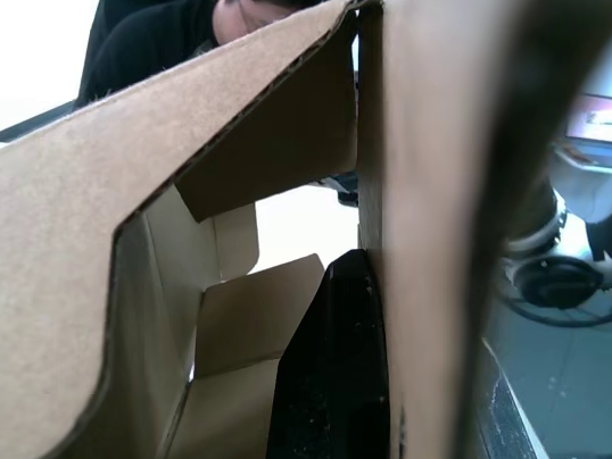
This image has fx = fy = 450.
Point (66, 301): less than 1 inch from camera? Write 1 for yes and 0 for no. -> 0
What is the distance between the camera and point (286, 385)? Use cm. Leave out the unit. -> 6.3
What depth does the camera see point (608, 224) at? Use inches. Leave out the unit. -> 13.1
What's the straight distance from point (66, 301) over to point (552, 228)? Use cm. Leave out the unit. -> 34.1
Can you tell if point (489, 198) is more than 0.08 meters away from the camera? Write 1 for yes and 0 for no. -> 0
